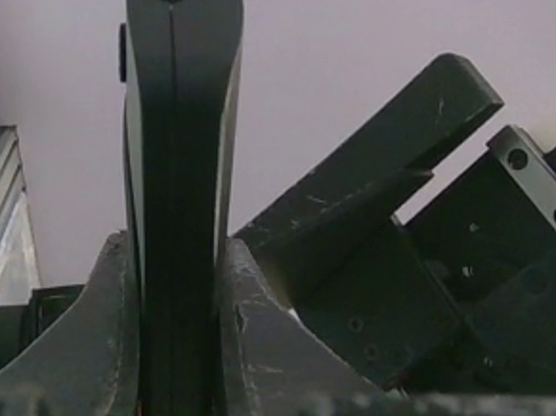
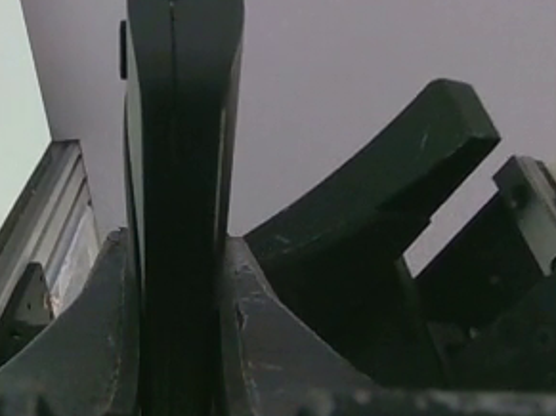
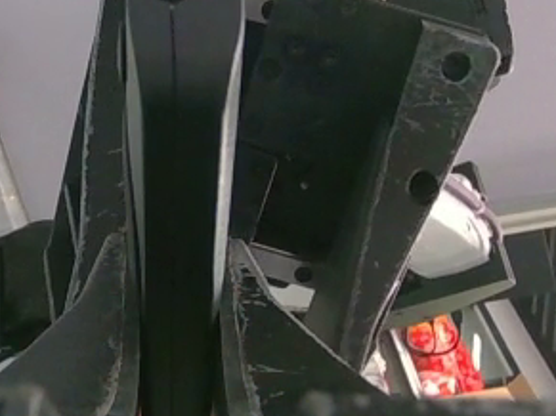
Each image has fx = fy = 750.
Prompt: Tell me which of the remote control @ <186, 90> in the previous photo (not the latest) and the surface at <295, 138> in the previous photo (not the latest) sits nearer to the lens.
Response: the remote control @ <186, 90> in the previous photo (not the latest)

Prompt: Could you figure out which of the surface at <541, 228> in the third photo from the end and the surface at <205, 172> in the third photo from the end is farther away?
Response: the surface at <541, 228> in the third photo from the end

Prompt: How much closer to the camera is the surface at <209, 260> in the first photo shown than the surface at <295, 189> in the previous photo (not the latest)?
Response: 75.1 centimeters

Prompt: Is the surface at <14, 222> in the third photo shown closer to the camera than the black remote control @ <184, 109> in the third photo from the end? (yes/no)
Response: no

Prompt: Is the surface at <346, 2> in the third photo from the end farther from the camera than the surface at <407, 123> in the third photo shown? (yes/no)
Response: yes

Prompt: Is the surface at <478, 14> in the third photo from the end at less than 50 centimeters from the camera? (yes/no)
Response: no

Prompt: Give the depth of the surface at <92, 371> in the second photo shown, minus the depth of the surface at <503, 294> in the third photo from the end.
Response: -13.1 centimeters

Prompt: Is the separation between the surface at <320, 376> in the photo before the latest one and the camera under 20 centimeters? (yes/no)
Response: yes

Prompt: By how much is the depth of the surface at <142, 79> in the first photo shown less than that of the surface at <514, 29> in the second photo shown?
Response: 67.4 centimeters

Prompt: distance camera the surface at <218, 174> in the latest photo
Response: 8.7 centimeters

